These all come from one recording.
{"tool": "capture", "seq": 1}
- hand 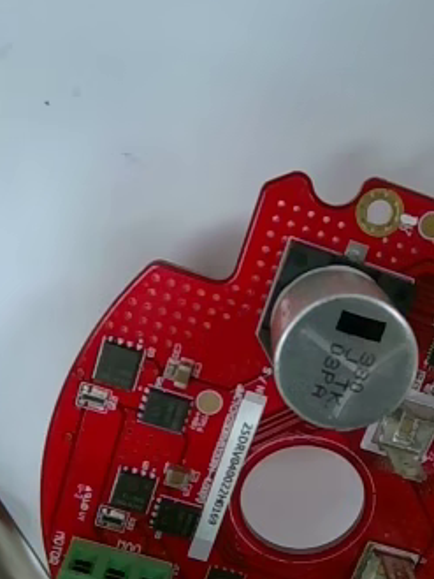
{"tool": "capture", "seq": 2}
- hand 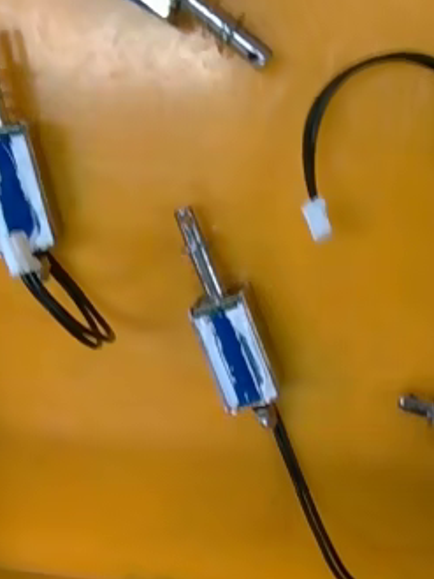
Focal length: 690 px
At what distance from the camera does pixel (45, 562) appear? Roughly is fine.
9 inches

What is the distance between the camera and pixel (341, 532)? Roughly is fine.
8 inches

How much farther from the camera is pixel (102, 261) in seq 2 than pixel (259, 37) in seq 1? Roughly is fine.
3 inches

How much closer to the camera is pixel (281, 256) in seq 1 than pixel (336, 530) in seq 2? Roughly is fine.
4 inches

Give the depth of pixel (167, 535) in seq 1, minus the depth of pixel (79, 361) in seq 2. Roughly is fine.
-4 inches

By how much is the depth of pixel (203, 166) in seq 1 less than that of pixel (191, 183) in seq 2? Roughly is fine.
3 inches

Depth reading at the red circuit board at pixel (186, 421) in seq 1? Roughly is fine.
4 inches

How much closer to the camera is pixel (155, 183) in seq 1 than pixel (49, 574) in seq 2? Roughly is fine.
5 inches

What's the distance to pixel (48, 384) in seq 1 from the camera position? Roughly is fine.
5 inches

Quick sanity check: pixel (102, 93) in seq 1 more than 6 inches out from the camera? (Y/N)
N

